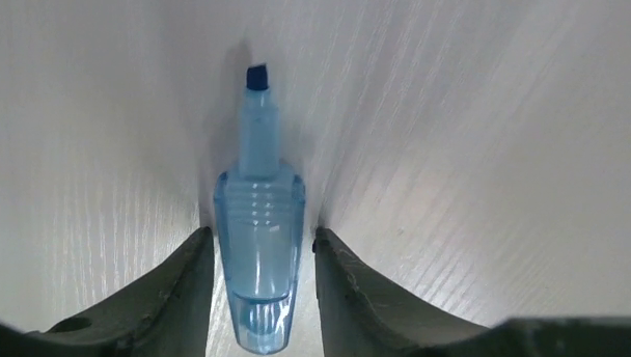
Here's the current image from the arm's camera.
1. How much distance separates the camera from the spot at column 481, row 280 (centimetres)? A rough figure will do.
Close to 17 cm.
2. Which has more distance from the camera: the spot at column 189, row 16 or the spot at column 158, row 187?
Probably the spot at column 158, row 187.
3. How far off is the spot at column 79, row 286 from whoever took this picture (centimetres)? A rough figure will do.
Approximately 16 cm.
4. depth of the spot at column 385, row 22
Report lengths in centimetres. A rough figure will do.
About 11 cm.
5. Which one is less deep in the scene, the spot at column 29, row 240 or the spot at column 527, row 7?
That would be the spot at column 527, row 7.
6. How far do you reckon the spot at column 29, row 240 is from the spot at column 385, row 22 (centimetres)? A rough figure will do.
Looks like 14 cm.
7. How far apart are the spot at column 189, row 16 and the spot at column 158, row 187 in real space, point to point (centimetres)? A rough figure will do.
Roughly 6 cm in a straight line.
